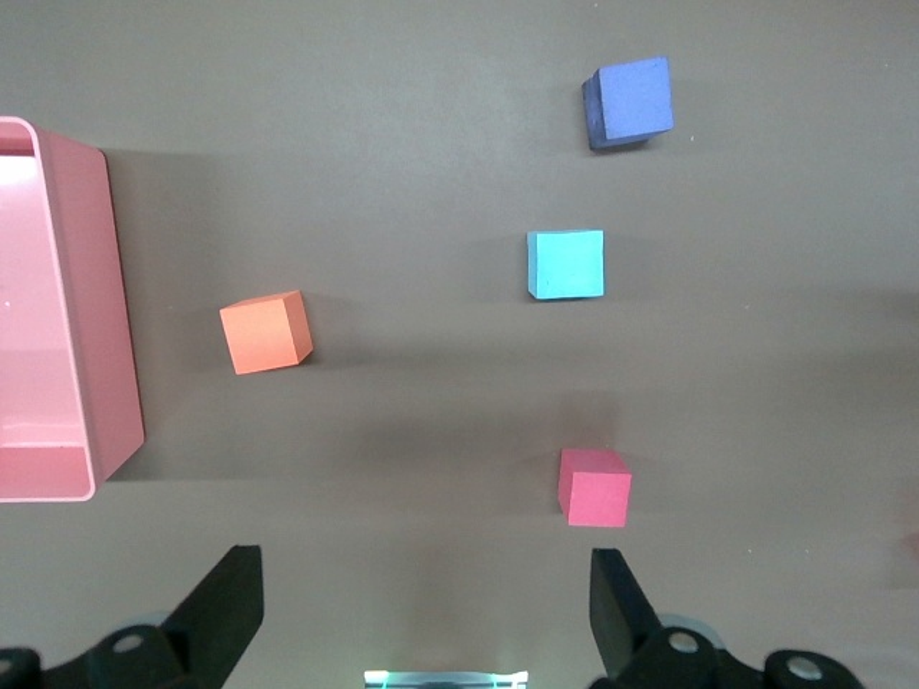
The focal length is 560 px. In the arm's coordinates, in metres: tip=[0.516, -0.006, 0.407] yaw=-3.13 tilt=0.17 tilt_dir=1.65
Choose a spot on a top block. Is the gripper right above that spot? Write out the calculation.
Top block: at (626, 96)
Going straight down, the gripper lands at: (448, 308)
Offset right in the picture ≈ 0.156 m
Offset up in the picture ≈ 0.189 m
Picture right, in the arm's axes = (cos(yaw), sin(yaw)) = (cos(-3.13), sin(-3.13)) = (-1.000, -0.012)
Picture up, in the arm's axes = (-sin(yaw), cos(yaw)) = (0.012, -1.000)
Move = offset right × picture right + offset up × picture up = 0.156 × (-1.000, -0.012) + 0.189 × (0.012, -1.000) = (-0.154, -0.191) m
Target = tip + move = (0.516, -0.006) + (-0.154, -0.191) = (0.362, -0.197) m
Length of the move = √((-0.154)² + (-0.191)²) = 0.245 m
Lined up (within 0.02 m)? 0.245 ≥ 0.02, so no
